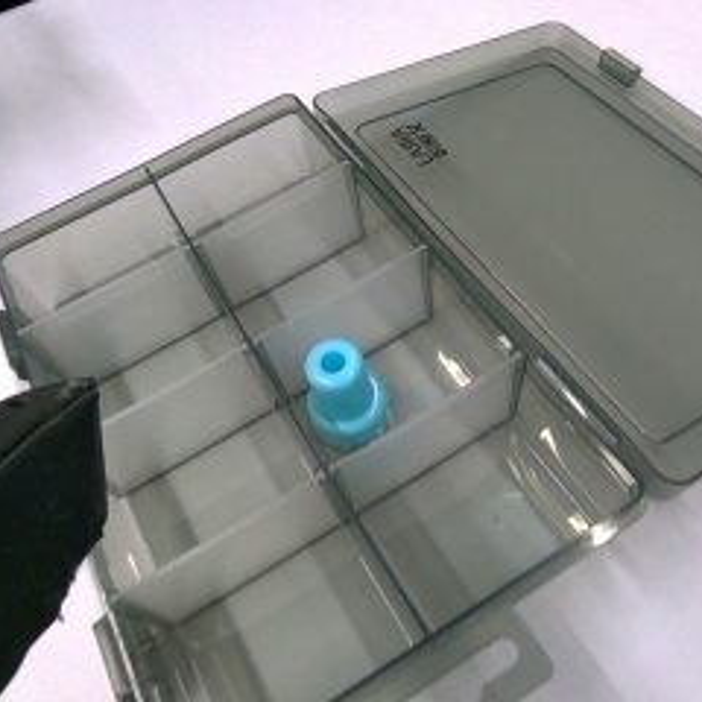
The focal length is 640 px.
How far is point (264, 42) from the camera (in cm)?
34.6
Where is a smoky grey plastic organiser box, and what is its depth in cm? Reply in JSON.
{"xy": [571, 270], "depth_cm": 23.9}
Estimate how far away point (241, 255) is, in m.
0.232
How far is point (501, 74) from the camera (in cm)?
28.9
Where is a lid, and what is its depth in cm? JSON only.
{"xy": [694, 285], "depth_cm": 22.8}
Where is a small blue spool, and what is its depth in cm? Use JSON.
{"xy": [349, 399], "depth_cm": 19.1}
